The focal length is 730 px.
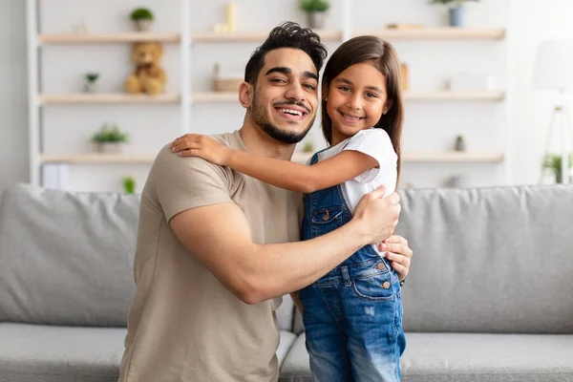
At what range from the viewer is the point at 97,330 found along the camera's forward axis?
244 centimetres

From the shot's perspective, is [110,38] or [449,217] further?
[110,38]

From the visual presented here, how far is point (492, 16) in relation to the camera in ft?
18.9

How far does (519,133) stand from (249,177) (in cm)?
441

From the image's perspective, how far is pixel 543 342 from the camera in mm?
2275

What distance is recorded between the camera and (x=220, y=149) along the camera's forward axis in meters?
1.65

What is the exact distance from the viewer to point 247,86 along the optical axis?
1.92m

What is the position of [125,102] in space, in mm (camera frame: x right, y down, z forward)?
(-1288, -707, 5863)

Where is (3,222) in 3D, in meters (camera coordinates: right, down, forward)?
(-1.01, 0.11, 2.61)

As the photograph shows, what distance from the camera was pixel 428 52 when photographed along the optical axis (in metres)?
5.76

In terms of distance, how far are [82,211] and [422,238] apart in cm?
120

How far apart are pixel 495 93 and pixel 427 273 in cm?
329

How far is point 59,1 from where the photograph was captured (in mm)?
5977

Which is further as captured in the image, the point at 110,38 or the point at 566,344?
the point at 110,38

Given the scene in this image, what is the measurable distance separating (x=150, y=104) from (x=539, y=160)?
3.10 meters

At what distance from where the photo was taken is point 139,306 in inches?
66.9

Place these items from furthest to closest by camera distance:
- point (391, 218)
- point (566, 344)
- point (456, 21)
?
point (456, 21), point (566, 344), point (391, 218)

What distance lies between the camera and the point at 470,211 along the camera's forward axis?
2.53 metres

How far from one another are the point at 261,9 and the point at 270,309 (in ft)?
14.5

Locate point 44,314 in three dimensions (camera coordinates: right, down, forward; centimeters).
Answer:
(-83, 42, 251)

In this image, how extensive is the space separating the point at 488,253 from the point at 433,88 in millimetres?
3488

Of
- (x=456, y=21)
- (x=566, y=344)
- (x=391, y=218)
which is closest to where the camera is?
(x=391, y=218)

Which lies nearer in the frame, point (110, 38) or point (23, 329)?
point (23, 329)
